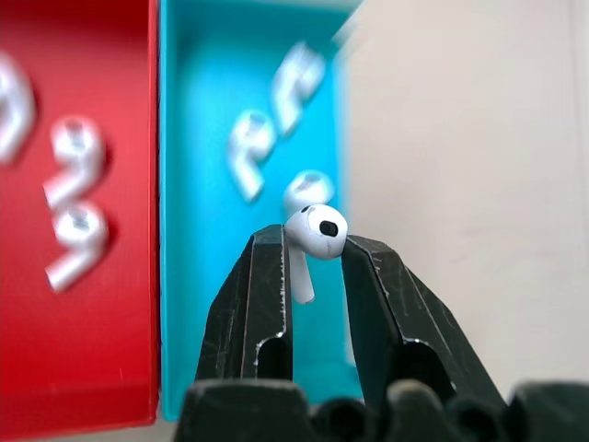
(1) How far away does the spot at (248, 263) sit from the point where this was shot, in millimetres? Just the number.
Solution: 75
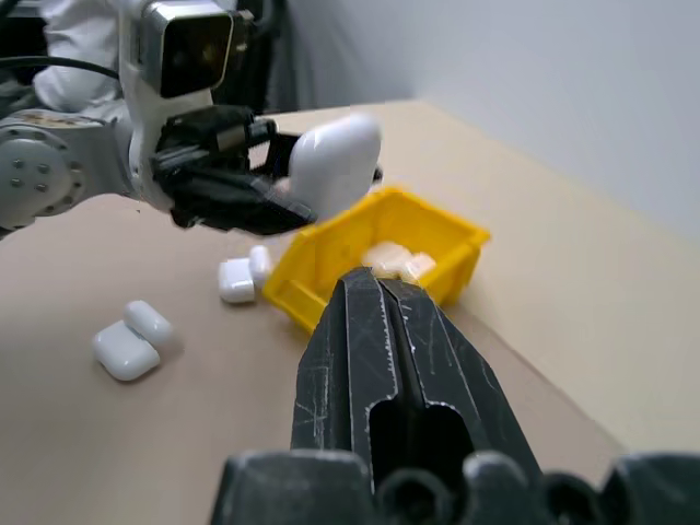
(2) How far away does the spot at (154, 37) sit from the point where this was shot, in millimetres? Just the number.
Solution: 201
